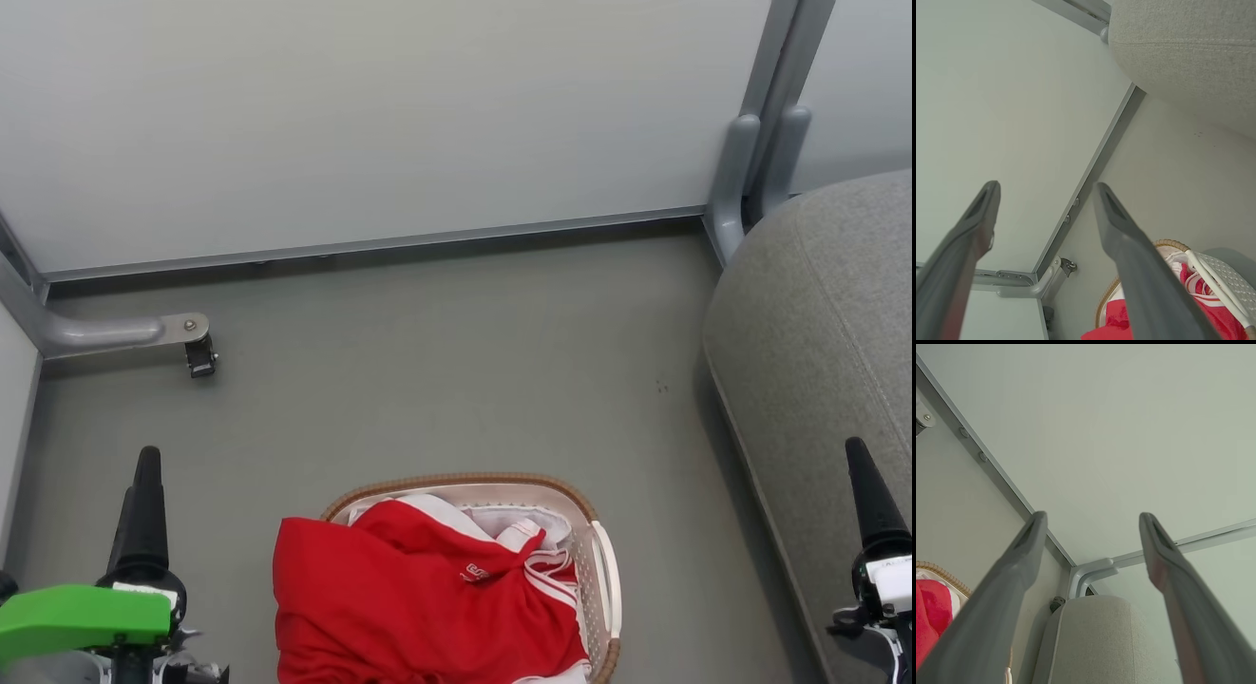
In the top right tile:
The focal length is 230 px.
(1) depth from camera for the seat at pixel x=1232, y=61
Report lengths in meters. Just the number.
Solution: 0.221
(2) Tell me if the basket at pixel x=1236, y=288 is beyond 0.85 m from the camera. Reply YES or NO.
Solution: NO
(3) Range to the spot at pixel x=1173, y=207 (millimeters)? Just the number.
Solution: 615
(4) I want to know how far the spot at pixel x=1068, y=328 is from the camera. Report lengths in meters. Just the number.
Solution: 0.834
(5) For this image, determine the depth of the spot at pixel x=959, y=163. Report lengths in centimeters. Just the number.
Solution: 67.1
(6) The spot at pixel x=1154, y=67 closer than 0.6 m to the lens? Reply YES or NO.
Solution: YES
